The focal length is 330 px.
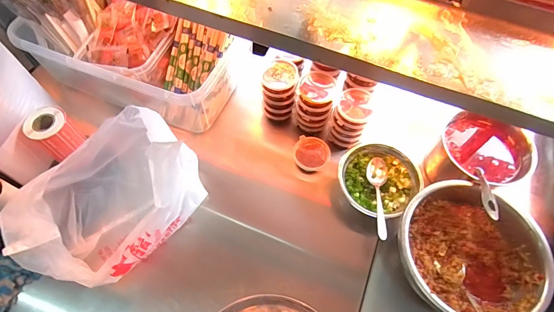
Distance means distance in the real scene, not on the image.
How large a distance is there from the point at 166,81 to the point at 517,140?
59.0cm

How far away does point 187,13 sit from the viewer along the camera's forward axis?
0.553 meters

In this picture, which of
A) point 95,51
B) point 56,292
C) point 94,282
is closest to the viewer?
point 94,282

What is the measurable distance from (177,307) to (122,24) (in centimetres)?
48.3

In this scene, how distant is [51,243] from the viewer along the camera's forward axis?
0.395 m

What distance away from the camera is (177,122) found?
2.047 feet

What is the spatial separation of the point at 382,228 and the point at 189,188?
29.9 centimetres

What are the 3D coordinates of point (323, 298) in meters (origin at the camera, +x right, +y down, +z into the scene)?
(0.067, 0.204, 0.473)

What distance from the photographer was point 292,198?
55.2cm

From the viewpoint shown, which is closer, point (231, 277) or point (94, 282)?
point (94, 282)

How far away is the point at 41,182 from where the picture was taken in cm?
40.9

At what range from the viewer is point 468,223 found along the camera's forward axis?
494 mm

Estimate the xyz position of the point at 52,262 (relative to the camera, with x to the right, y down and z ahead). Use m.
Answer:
(-0.269, 0.127, 0.396)

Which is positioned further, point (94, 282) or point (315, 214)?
point (315, 214)

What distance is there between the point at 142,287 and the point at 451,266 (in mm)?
456

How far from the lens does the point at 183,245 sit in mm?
525

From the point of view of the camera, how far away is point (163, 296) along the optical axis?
488 mm

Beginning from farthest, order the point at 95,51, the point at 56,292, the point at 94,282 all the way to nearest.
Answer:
the point at 95,51, the point at 56,292, the point at 94,282

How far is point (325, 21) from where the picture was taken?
0.311m

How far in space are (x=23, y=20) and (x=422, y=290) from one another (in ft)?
2.542

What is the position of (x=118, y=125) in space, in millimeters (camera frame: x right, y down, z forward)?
(-242, -47, 503)

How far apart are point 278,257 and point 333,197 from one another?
0.140 metres

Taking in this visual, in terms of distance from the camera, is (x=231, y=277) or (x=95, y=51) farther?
(x=95, y=51)
